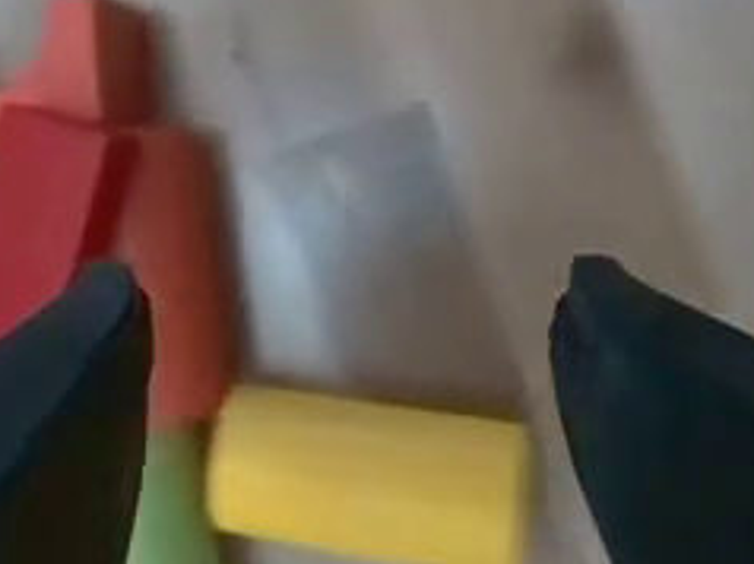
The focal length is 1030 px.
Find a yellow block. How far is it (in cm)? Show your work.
Location: (375, 483)
Edges: (209, 457), (523, 502)
Apparent size = sqrt((523 - 209)^2 + (502 - 457)^2) = 317 px
Physical size: about 6.0 cm
Distance from the camera = focal length * physical size / apparent size = 1030 * 6.0 / 317 = 19.5 cm
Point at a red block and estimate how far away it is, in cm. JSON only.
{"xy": [49, 198], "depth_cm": 19.6}
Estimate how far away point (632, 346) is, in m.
0.086
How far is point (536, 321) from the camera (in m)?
0.214
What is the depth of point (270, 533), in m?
0.202
